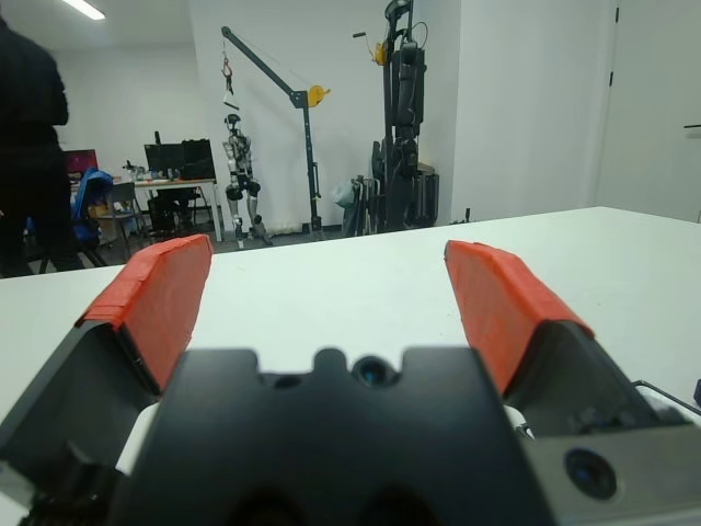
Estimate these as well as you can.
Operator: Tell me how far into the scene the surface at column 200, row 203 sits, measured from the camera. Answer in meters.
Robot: About 3.58m
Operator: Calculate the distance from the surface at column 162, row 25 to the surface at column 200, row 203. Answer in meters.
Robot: About 1.69m
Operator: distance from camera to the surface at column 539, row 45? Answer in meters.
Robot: About 2.68m
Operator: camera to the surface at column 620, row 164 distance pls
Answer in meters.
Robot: About 2.72m
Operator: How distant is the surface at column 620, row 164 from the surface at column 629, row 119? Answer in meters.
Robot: About 0.35m
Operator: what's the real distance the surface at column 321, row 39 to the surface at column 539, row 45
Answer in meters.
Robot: About 1.85m
